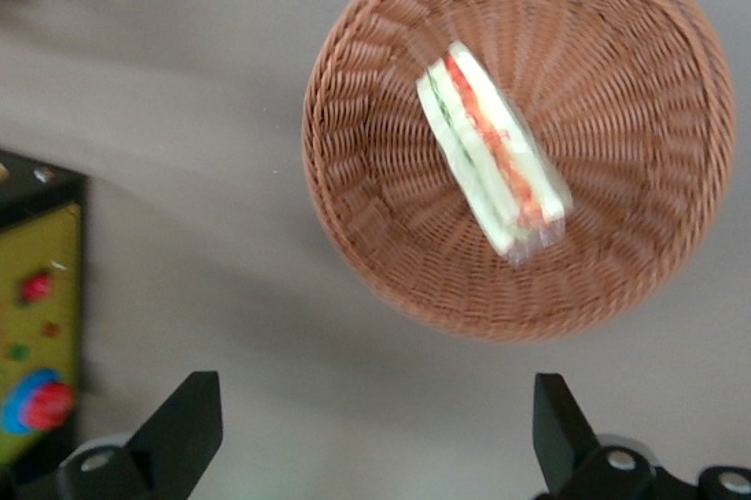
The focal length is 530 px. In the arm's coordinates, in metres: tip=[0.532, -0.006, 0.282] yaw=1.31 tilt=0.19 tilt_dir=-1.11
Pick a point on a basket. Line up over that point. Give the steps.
Basket: pixel (637, 80)
Spot straight below the gripper: (451, 177)
Error right in the image ≈ 0.133 m
Error up in the image ≈ 0.076 m
Image right, in the arm's axes = (cos(yaw), sin(yaw)) = (cos(1.31), sin(1.31)) = (0.258, 0.966)
Image up, in the arm's axes = (-sin(yaw), cos(yaw)) = (-0.966, 0.258)
Move = error right * image right + error up * image up = 0.133 * (0.258, 0.966) + 0.076 * (-0.966, 0.258) = (-0.039, 0.148) m
Goal = tip + move = (0.532, -0.006) + (-0.039, 0.148) = (0.493, 0.142) m
Distance to move = sqrt((-0.039)^2 + 0.148^2) = 0.153 m
Lined up before the move (within 0.02 m)? 0.153 >= 0.02, so no
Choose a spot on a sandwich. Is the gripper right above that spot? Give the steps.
Sandwich: pixel (493, 153)
Spot straight below the gripper: (451, 177)
Error right in the image ≈ 0.033 m
Error up in the image ≈ 0.037 m
Image right, in the arm's axes = (cos(yaw), sin(yaw)) = (cos(1.31), sin(1.31)) = (0.258, 0.966)
Image up, in the arm's axes = (-sin(yaw), cos(yaw)) = (-0.966, 0.258)
Move = error right * image right + error up * image up = 0.033 * (0.258, 0.966) + 0.037 * (-0.966, 0.258) = (-0.027, 0.041) m
Goal = tip + move = (0.532, -0.006) + (-0.027, 0.041) = (0.505, 0.035) m
Distance to move = sqrt((-0.027)^2 + 0.041^2) = 0.049 m
Lined up (within 0.02 m)? 0.049 >= 0.02, so no
